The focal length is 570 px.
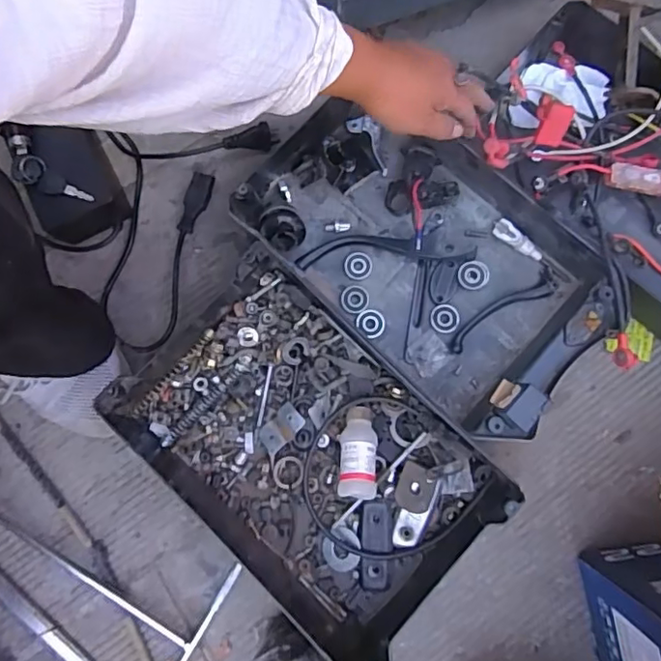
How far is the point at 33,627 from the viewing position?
0.59 m

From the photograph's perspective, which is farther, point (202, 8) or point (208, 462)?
point (208, 462)

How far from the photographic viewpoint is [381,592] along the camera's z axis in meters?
0.57

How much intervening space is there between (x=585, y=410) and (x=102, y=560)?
19.82 inches

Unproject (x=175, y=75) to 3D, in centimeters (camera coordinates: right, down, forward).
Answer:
(-7.8, -13.0, 27.8)

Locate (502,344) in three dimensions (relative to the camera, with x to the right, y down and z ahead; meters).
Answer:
(0.182, 0.013, 0.597)

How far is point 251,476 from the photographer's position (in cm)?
58.5

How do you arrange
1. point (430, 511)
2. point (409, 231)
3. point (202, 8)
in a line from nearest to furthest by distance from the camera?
point (202, 8)
point (430, 511)
point (409, 231)

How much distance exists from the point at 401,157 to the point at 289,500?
1.228 feet

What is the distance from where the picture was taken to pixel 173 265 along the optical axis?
0.62 meters

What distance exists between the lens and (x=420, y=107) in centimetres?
44.4

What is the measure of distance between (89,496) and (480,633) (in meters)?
0.40

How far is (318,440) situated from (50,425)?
278mm

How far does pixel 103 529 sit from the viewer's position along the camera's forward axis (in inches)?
23.50

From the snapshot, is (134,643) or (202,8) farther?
(134,643)

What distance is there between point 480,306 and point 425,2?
32.6 centimetres

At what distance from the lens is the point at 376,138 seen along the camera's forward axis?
61.5 cm

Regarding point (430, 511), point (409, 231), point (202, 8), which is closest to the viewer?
point (202, 8)

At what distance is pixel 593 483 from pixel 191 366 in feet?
1.38

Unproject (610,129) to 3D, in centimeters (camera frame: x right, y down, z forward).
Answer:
(32.0, -23.1, 61.1)

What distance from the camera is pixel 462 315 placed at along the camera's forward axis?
59.7cm

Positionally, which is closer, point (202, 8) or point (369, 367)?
point (202, 8)

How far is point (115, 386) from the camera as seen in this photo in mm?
532
